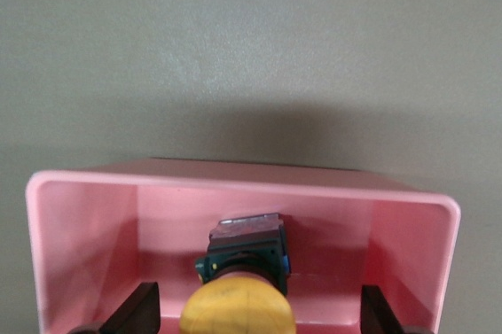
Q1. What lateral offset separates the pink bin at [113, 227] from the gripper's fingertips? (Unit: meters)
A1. 0.068 left

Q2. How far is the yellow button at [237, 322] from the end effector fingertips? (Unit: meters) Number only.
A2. 0.058

